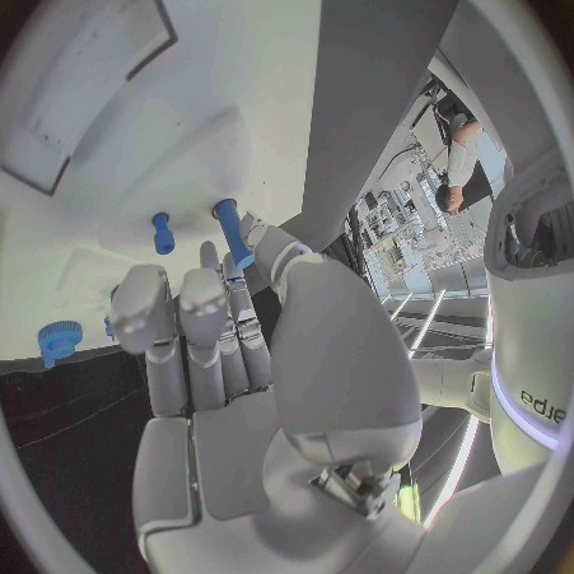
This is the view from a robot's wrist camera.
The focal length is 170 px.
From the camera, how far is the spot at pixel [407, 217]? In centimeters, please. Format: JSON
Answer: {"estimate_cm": 263.0}
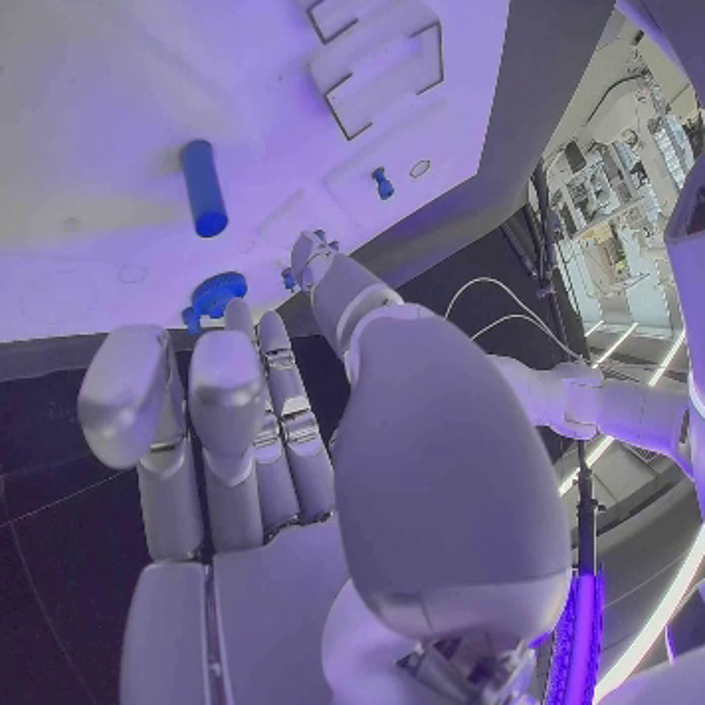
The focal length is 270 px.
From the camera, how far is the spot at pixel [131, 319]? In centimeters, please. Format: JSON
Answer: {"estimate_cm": 20.5}
